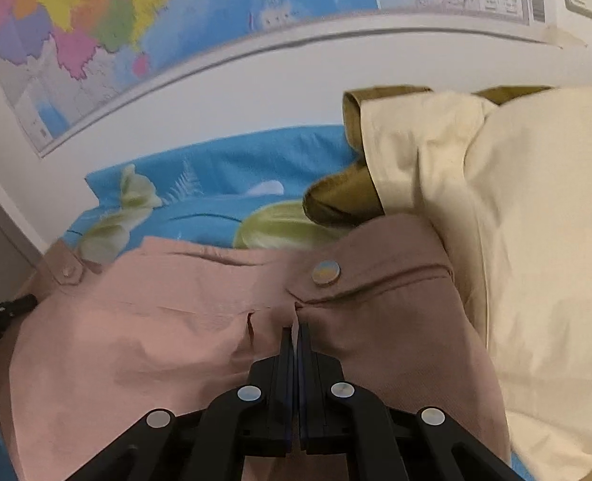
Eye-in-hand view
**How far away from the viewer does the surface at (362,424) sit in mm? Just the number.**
57

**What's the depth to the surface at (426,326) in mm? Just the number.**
91

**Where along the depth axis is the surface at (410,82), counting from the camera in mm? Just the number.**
234

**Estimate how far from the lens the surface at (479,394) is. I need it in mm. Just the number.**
71

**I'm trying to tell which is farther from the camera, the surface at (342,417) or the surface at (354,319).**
surface at (354,319)

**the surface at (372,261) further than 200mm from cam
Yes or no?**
no

